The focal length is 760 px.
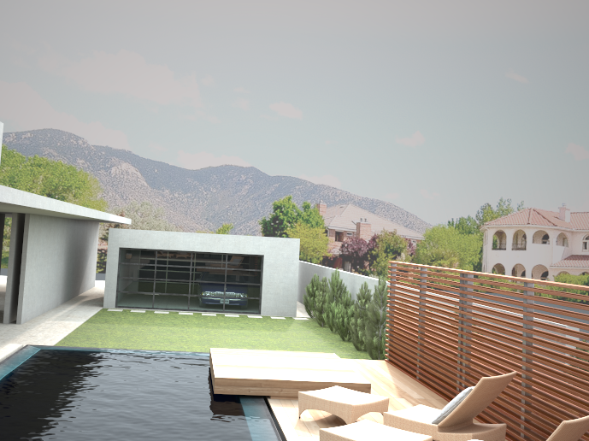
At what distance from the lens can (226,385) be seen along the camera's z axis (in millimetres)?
9641

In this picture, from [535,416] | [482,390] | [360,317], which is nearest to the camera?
[482,390]

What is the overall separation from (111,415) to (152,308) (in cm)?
1859

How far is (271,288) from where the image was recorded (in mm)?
27114

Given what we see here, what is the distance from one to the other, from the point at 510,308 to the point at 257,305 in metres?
19.1

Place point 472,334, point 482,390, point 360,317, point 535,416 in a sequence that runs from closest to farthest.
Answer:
point 482,390
point 535,416
point 472,334
point 360,317

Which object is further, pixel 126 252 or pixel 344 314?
pixel 126 252

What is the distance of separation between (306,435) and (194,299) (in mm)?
19203

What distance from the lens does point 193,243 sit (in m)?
26.8

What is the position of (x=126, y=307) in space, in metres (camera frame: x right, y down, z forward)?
(-5.92, 3.05, 26.52)

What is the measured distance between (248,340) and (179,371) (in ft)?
28.6

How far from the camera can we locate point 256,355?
11.6 m

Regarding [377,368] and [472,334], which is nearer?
[472,334]

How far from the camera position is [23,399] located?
28.9 feet

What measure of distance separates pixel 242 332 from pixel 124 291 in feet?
22.3

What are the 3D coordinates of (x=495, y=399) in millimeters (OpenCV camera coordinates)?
(2248, 2003, 8796)

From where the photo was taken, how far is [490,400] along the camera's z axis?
785 cm

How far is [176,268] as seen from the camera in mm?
26822

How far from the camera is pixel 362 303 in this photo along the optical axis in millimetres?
19174

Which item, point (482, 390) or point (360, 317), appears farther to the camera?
point (360, 317)

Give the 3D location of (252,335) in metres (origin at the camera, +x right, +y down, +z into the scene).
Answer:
(-1.17, 3.16, 21.06)

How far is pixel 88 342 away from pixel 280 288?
10.4m

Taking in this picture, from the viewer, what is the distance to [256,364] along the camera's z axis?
1081 centimetres
